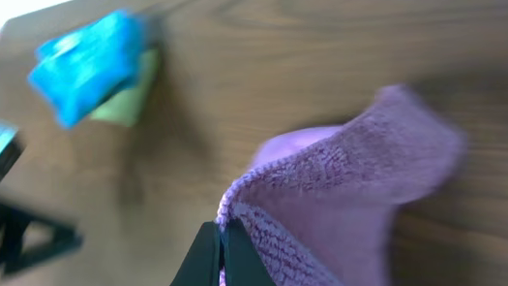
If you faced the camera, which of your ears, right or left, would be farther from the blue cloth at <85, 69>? left
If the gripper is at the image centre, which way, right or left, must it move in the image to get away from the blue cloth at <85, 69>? right
